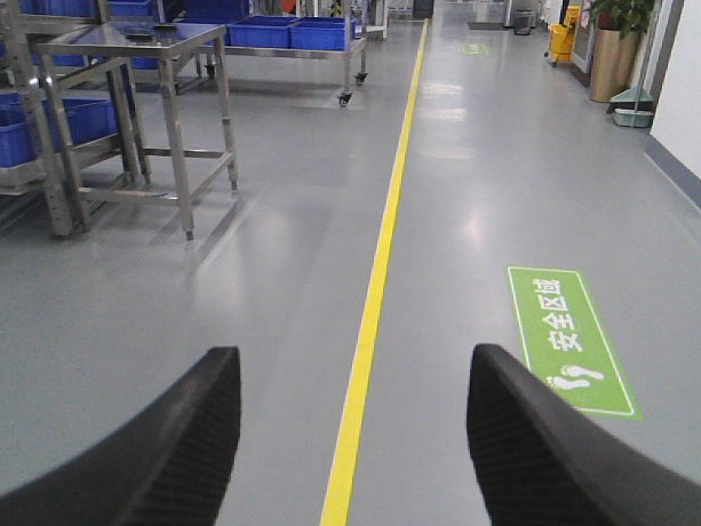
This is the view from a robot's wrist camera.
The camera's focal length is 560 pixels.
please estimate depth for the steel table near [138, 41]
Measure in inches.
84.7 inches

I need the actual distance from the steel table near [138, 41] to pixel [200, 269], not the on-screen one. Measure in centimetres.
89.9 centimetres

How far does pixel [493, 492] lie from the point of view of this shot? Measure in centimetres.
10.6 centimetres

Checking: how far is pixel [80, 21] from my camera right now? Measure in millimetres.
2501 millimetres

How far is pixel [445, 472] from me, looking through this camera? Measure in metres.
1.386 metres

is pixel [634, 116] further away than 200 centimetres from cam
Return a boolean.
true

